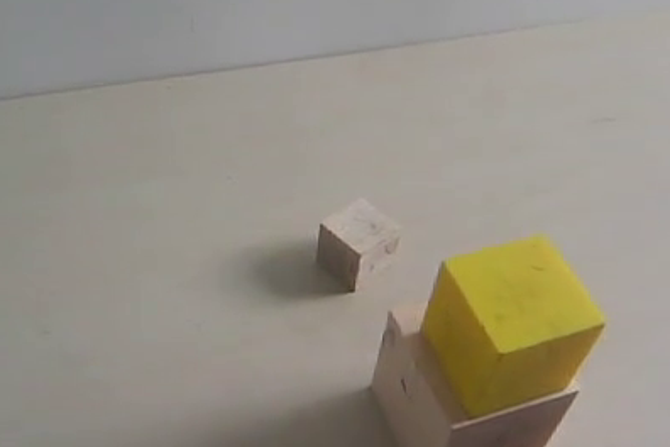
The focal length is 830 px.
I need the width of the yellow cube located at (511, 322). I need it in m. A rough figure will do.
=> about 0.08 metres
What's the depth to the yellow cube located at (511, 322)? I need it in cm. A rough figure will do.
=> about 39 centimetres
